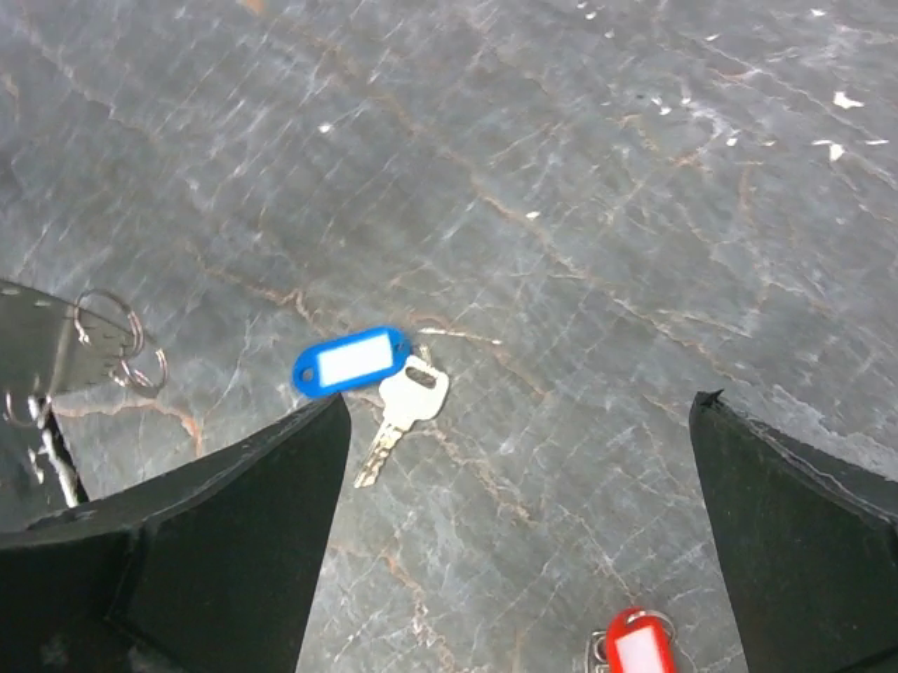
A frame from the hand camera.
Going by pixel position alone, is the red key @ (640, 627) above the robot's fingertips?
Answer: No.
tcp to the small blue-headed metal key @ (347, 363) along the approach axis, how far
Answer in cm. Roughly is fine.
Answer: Roughly 6 cm ahead of the tips.
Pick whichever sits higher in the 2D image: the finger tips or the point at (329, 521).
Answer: The finger tips are higher in the 2D image.
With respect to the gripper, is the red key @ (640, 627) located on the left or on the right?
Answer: Looks like right.
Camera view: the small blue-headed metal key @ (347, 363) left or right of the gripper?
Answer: Left, I think.
